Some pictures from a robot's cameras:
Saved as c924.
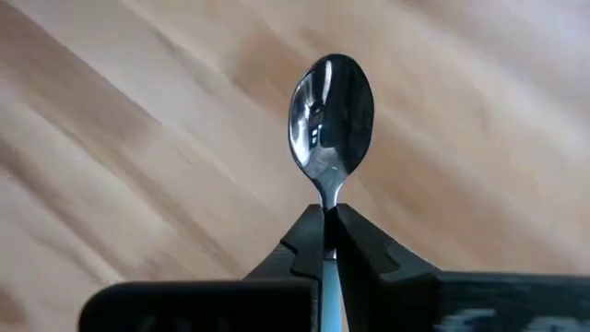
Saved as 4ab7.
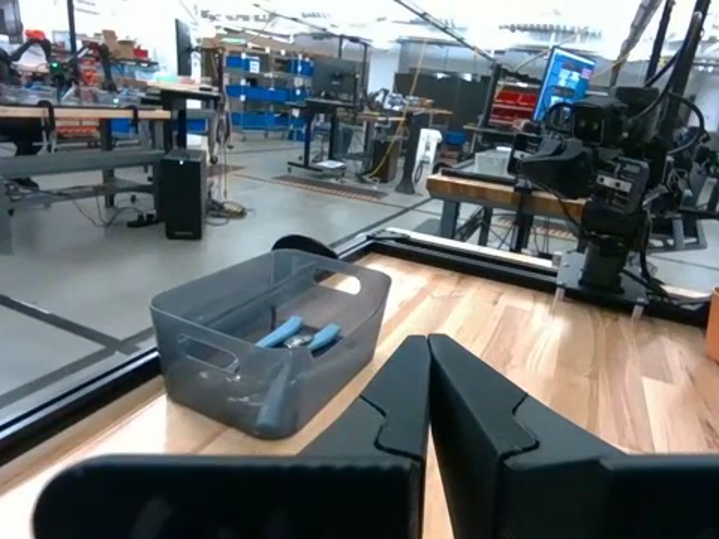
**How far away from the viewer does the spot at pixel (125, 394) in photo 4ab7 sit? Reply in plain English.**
It's roughly 391 mm from the lens.

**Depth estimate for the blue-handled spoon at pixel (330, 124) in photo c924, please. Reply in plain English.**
The blue-handled spoon at pixel (330, 124) in photo c924 sits about 100 mm away.

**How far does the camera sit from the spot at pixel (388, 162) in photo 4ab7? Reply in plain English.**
Roughly 5705 mm.

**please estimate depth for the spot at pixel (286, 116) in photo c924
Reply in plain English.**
Its depth is about 168 mm.

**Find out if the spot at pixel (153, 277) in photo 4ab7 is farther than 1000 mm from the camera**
Yes

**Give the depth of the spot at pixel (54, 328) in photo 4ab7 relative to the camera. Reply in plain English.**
Roughly 2240 mm from the viewpoint.

